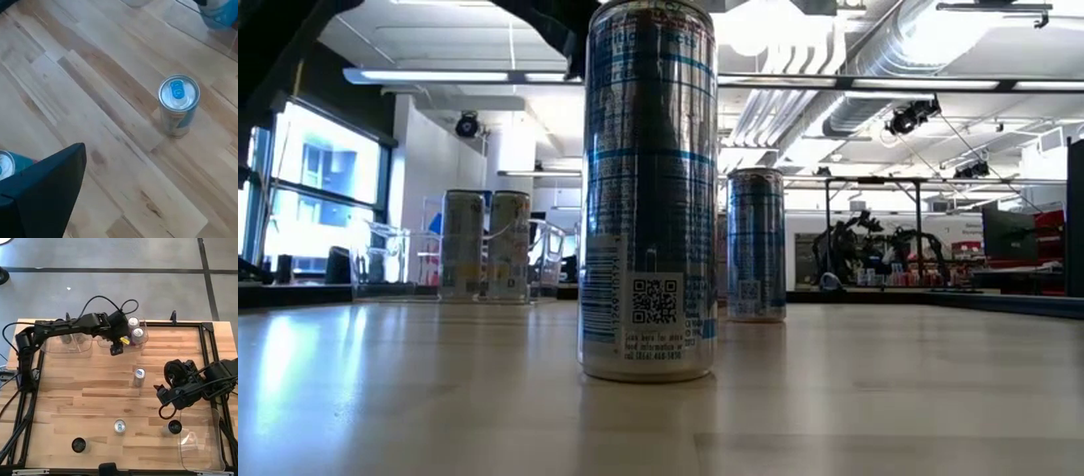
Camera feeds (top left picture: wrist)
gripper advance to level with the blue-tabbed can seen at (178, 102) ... 17.1 centimetres.
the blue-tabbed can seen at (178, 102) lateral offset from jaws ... 2.8 centimetres right.
